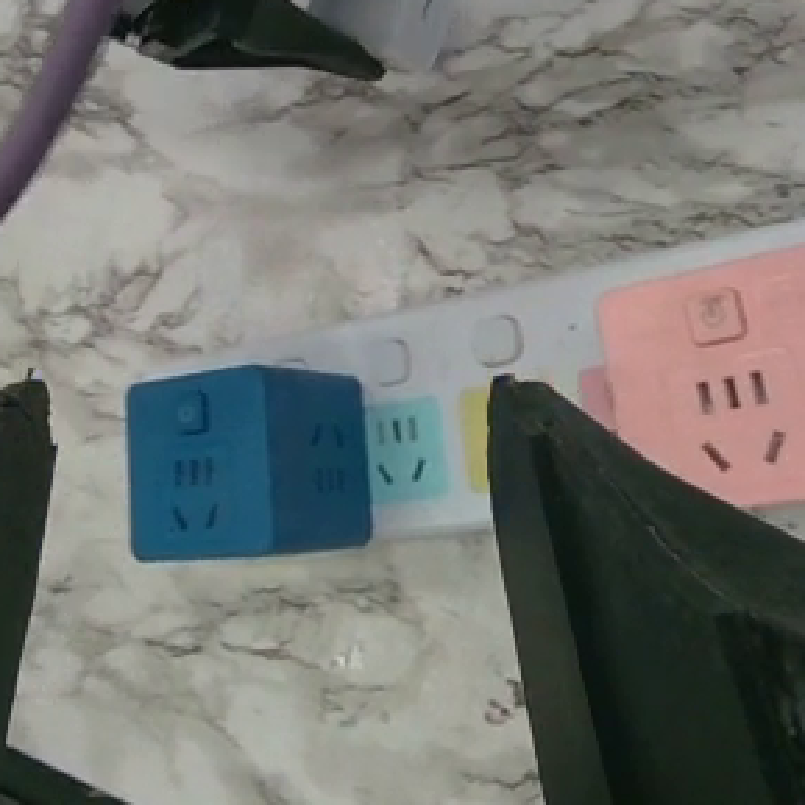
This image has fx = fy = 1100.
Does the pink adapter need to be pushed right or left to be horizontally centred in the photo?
left
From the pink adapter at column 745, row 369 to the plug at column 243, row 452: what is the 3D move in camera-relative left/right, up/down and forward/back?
126 mm to the left, 33 mm down, 78 mm forward
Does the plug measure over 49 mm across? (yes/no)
yes
